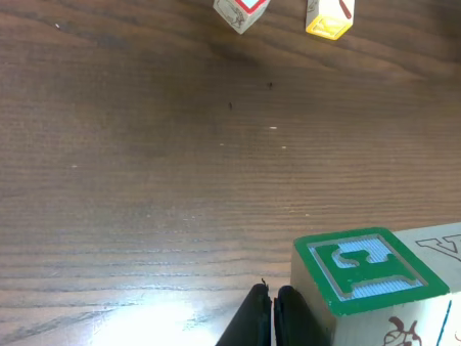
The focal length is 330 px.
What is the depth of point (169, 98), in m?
0.240
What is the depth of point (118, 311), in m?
0.224
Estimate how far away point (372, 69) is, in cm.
29.8
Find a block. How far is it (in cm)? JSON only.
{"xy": [373, 293], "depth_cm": 7.5}
